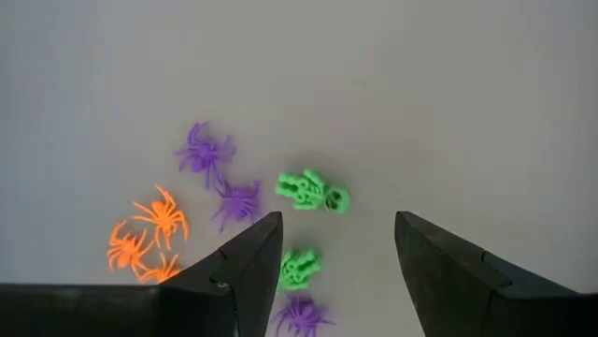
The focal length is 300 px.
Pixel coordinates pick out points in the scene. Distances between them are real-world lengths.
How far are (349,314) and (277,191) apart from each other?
3.07 inches

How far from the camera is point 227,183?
16.4 cm

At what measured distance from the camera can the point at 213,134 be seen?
161 mm

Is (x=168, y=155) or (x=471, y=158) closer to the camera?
(x=471, y=158)

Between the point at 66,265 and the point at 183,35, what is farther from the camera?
the point at 66,265

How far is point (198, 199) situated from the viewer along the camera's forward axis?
16.8 cm

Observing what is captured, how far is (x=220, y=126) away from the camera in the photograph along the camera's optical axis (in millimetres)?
160

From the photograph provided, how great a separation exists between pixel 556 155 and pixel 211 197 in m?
0.170

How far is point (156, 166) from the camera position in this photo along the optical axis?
0.556 feet

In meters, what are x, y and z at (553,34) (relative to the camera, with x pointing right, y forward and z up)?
(0.109, 0.130, 0.059)

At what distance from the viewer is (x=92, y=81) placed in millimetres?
167

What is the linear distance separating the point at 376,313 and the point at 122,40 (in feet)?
0.655

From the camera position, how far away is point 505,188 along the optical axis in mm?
142

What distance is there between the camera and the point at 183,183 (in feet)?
0.552

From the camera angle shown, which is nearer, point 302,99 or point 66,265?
point 302,99

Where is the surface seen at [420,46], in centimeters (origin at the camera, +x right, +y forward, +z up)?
(5.5, 13.9, 5.8)

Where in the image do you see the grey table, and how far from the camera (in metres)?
(448, 84), 0.139 metres

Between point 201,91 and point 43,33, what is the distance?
3.87 inches
